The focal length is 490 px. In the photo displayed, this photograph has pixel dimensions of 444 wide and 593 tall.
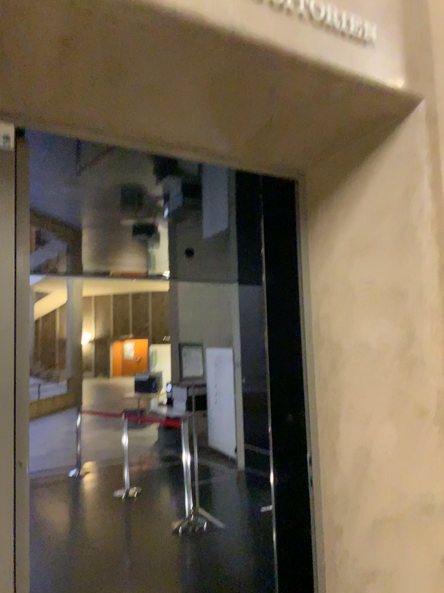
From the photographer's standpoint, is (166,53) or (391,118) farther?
(391,118)

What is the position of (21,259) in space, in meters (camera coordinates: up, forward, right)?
(0.12, 1.88, -0.77)

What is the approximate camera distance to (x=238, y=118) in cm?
210

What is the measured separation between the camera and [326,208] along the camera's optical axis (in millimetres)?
2455

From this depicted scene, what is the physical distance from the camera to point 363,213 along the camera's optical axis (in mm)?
2312

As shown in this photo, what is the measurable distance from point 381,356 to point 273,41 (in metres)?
1.38

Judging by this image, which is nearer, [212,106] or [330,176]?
[212,106]

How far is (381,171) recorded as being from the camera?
7.39 ft

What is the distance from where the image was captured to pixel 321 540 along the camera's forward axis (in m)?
2.43

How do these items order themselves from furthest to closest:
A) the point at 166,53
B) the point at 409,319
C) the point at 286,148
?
the point at 286,148 → the point at 409,319 → the point at 166,53

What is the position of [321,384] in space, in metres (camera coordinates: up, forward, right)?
(-0.47, 2.42, 0.50)

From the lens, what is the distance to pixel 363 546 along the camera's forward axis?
2246 millimetres

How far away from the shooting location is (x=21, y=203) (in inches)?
73.7

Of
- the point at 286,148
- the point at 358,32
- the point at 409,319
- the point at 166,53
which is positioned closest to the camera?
the point at 166,53

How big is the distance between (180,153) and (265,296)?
97 centimetres

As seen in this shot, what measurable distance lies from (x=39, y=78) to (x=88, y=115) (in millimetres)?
239

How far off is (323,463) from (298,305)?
2.57ft

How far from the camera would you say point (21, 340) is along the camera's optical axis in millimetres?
1854

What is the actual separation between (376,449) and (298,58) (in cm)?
167

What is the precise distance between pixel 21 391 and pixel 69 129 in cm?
103

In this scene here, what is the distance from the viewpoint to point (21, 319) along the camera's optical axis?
1.87 m

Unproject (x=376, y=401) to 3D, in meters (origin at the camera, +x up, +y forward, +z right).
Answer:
(-0.50, 2.22, 0.71)

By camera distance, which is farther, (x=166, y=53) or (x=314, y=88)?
(x=314, y=88)
